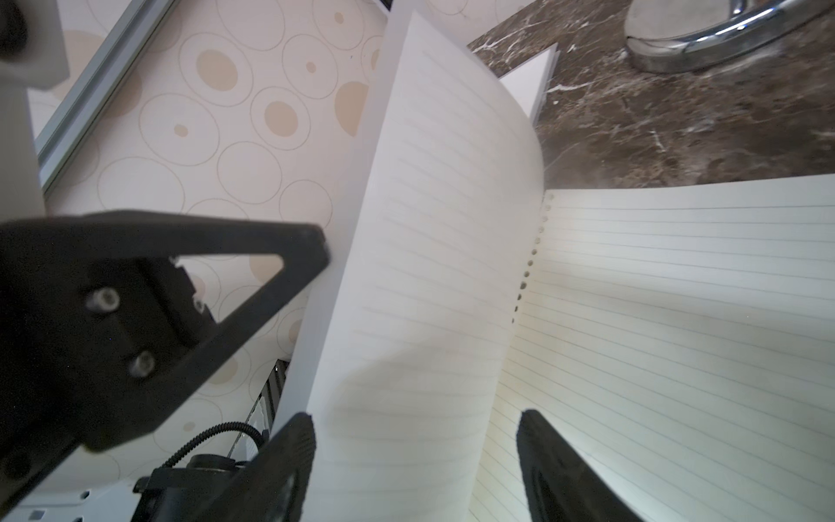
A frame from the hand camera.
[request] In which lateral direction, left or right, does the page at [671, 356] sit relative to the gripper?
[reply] right
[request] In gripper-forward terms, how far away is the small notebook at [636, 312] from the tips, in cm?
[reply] 8.6 cm
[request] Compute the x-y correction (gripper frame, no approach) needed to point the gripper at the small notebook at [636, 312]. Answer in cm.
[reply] right: 13.5 cm, down: 2.0 cm
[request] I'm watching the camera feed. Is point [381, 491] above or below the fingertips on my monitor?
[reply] below
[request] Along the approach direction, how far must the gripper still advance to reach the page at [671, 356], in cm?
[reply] 5.9 cm
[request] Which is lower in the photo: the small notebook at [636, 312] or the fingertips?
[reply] the fingertips
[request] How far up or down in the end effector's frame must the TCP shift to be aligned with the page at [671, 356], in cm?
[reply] down: 2.8 cm
